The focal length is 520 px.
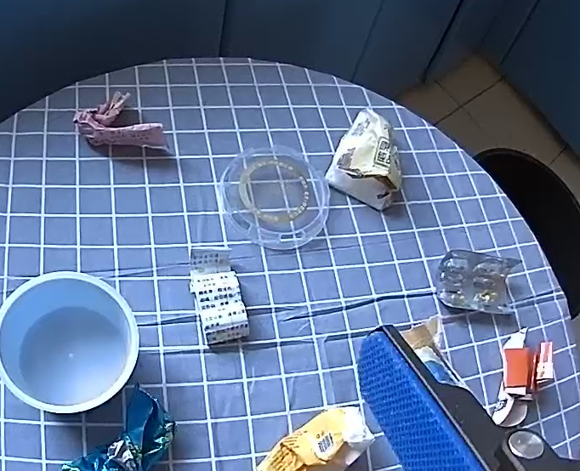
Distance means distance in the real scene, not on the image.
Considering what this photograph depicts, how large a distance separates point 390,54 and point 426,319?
2.769 ft

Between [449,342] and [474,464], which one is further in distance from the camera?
[449,342]

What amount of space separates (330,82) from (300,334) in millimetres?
245

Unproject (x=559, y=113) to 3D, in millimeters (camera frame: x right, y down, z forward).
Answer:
(844, -336, 1423)

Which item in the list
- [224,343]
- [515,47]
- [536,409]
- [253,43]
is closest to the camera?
[224,343]

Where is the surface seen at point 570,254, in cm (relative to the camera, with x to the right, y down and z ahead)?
(37.2, 3.1, 61.7)

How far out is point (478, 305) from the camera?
1.351 feet

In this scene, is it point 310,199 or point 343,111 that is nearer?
point 310,199

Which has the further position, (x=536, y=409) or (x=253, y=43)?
(x=253, y=43)

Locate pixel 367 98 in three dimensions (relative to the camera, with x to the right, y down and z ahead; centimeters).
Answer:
(7.8, -12.8, 48.9)

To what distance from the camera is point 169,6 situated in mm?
548

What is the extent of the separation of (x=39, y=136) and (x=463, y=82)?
1378mm

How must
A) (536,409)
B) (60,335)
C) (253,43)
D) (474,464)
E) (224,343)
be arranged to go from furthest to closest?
(253,43)
(536,409)
(224,343)
(60,335)
(474,464)

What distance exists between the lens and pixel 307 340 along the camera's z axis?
36.6 cm

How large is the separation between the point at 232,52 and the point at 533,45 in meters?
1.102

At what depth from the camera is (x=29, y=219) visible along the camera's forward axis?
35.1 centimetres

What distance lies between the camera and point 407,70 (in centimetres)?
124.6

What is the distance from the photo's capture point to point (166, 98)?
431 mm

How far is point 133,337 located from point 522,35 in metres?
1.508

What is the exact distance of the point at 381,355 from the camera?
0.363ft

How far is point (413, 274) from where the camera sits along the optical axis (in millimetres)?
413

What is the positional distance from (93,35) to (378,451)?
48.2cm

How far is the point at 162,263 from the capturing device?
0.364 meters
